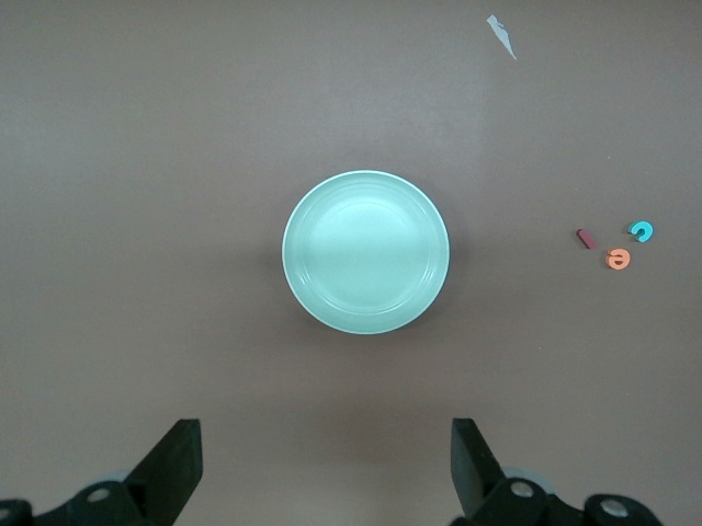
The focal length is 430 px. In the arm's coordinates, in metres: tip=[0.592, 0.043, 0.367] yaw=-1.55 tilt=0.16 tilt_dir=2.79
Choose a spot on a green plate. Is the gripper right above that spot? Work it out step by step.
Green plate: pixel (364, 240)
Spot straight below the gripper: (363, 247)
Gap right in the image ≈ 0.002 m
Gap up in the image ≈ 0.008 m
Image right, in the arm's axes = (cos(yaw), sin(yaw)) = (cos(-1.55), sin(-1.55)) = (0.021, -1.000)
Image up, in the arm's axes = (-sin(yaw), cos(yaw)) = (1.000, 0.021)
Move = gap right · image right + gap up · image up = 0.002 · (0.021, -1.000) + 0.008 · (1.000, 0.021) = (0.008, -0.002) m
Goal = tip + move = (0.592, 0.043) + (0.008, -0.002) = (0.600, 0.041) m
Length of the move = √(0.008² + (-0.002)²) = 0.008 m
Lined up (within 0.02 m)? 0.008 < 0.02, so yes
